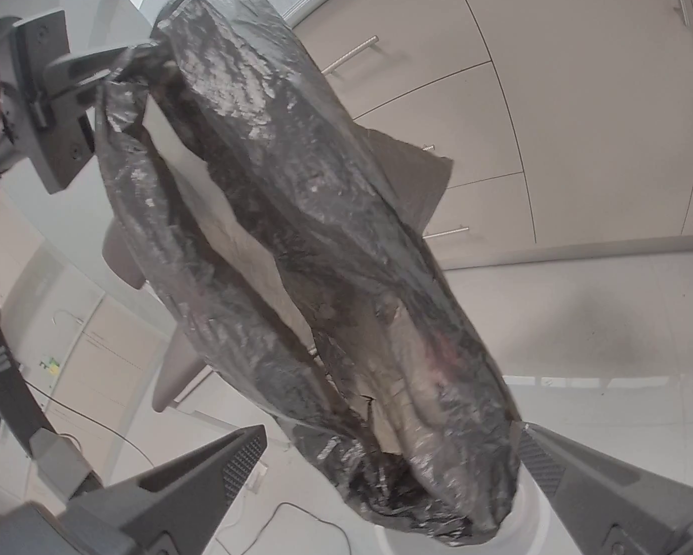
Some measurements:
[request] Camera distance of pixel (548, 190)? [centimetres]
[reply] 42.7 cm
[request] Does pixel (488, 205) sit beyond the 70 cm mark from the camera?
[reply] nope
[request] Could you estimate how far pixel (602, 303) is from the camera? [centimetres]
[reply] 44.3 cm
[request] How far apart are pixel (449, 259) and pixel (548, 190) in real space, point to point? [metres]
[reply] 0.384 m
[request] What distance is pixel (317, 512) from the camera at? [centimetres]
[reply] 54.0 cm
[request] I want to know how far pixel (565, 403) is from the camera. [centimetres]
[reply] 38.3 cm
